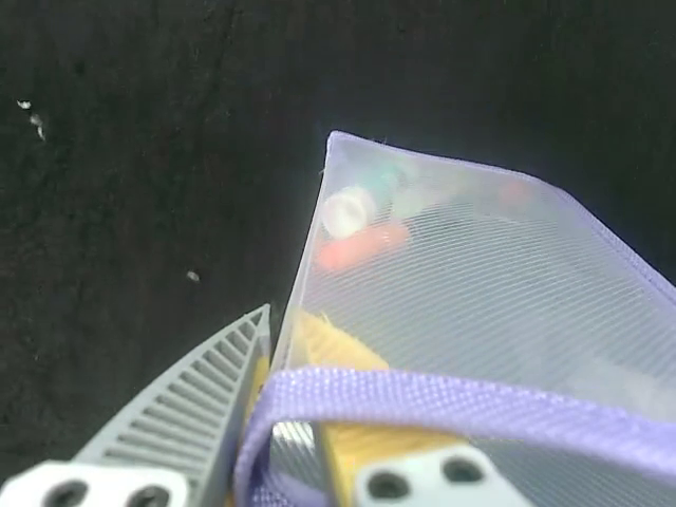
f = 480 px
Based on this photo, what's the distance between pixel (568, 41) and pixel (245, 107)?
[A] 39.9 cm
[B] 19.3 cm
B
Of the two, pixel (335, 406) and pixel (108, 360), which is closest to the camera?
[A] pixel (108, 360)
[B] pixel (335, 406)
B
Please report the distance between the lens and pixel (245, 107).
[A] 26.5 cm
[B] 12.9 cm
A
